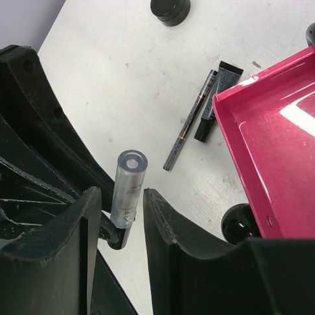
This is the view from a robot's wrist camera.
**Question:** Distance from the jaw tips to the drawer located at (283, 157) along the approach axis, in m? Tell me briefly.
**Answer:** The drawer located at (283, 157): 0.038 m.

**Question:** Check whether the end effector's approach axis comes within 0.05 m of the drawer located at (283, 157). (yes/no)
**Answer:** no

